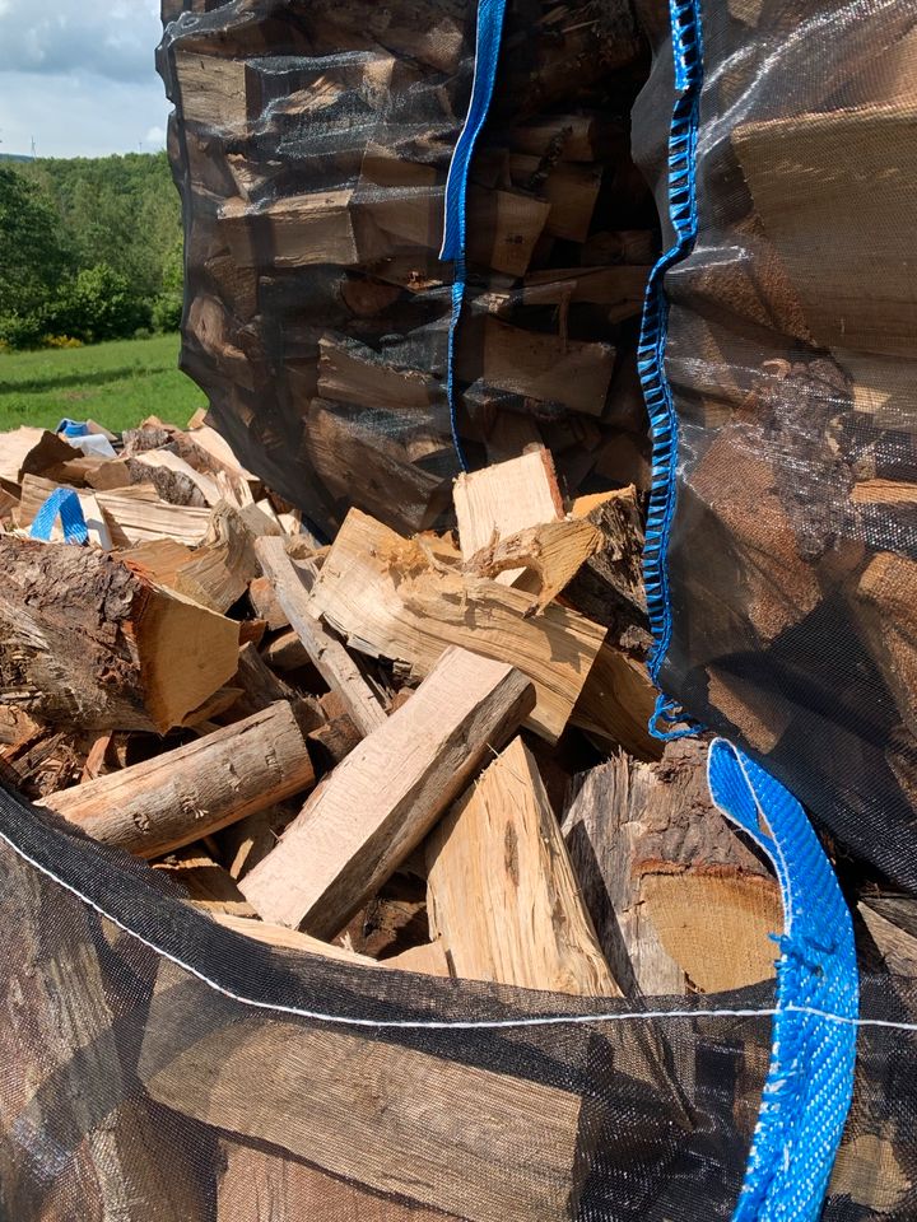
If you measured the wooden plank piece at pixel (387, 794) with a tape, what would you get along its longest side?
0.9 ft
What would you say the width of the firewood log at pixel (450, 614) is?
0.3 ft
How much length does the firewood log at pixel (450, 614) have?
0.8 ft
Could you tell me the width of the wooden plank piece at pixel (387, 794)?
0.3 ft
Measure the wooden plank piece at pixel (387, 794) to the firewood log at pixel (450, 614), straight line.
0.7 ft
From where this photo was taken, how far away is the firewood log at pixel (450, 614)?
4.6 ft
